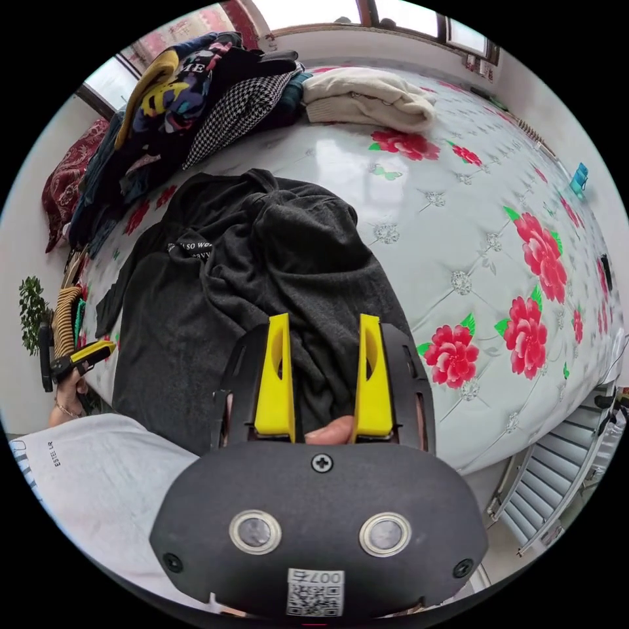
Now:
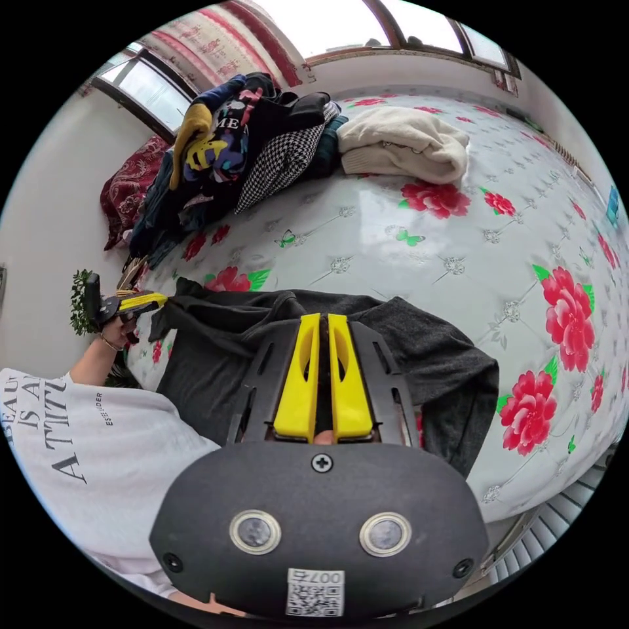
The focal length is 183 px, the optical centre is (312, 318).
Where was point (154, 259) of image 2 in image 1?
[95, 246]
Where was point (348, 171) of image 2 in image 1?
[312, 120]
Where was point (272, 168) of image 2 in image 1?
[233, 111]
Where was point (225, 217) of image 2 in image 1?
[170, 178]
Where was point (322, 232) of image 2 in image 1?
[288, 171]
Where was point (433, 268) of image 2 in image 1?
[415, 200]
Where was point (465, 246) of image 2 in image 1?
[441, 184]
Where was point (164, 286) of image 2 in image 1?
[106, 271]
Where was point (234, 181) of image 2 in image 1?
[187, 130]
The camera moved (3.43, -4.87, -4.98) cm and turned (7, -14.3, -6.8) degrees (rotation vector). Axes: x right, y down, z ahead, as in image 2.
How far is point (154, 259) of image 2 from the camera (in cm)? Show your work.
In image 1: (95, 246)
Lens distortion: too large to triangulate
Depth by eye ≈ 65.3 cm
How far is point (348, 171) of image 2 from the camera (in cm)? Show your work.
In image 1: (312, 120)
Lens distortion: too large to triangulate
Depth by eye ≈ 33.5 cm
